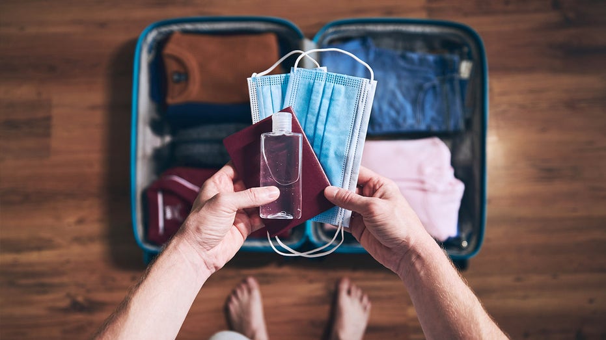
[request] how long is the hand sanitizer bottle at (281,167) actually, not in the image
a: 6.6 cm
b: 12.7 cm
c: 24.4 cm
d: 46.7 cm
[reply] b
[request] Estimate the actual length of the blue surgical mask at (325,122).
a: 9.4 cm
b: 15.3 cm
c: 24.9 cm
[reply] c
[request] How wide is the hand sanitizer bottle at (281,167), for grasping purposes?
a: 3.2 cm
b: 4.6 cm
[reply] b
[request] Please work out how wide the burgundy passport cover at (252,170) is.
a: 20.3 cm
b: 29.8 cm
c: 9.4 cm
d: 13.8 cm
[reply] c
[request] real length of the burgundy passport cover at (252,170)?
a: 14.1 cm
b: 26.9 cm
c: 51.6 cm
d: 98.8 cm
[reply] a
